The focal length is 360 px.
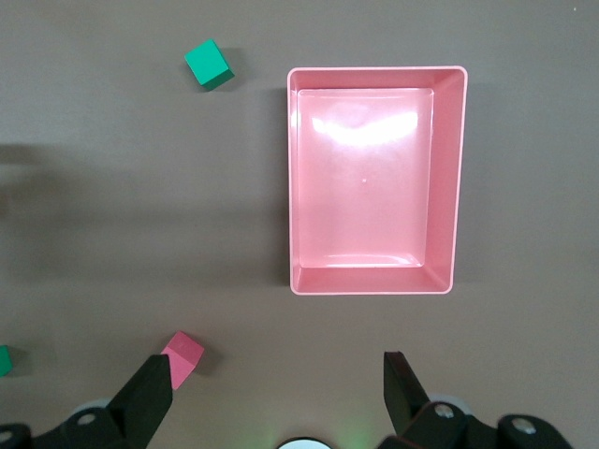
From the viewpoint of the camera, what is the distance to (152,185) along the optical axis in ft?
2.008

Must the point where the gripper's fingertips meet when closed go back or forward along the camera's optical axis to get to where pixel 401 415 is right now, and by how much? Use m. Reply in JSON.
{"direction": "back", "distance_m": 0.041}

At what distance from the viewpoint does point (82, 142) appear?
59.9cm

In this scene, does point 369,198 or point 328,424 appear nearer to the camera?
point 369,198

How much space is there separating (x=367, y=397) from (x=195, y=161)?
0.537 meters

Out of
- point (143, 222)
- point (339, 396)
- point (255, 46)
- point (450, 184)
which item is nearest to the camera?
point (450, 184)

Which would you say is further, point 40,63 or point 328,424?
point 328,424

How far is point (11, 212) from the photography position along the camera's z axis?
24.58 inches

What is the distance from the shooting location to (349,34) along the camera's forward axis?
56.0 cm

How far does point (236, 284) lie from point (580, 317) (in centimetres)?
62.4

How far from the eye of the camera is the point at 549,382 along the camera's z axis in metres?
0.676

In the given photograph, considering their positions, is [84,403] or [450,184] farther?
[84,403]

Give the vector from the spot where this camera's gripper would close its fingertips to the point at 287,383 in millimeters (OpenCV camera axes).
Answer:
(-15, 239, 521)

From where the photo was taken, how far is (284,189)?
611mm

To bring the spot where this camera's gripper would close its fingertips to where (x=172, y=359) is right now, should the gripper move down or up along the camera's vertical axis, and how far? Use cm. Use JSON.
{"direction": "down", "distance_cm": 16.7}

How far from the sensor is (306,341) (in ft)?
2.186

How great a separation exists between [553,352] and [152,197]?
2.545ft

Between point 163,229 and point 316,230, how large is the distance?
0.266 meters

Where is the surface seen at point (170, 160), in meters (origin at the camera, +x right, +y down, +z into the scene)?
(-0.218, -0.110, 0.603)

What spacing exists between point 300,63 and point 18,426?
57.0cm

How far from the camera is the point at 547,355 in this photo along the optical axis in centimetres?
66.5

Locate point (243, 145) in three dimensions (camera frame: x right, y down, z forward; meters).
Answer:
(-0.095, -0.133, 0.597)

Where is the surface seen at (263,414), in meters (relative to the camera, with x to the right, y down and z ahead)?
(-0.074, 0.368, 0.700)

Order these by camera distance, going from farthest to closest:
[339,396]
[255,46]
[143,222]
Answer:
[339,396]
[143,222]
[255,46]

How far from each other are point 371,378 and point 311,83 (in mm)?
533

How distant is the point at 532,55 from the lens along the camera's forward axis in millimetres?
561

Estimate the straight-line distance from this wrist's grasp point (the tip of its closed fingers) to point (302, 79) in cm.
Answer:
44.9
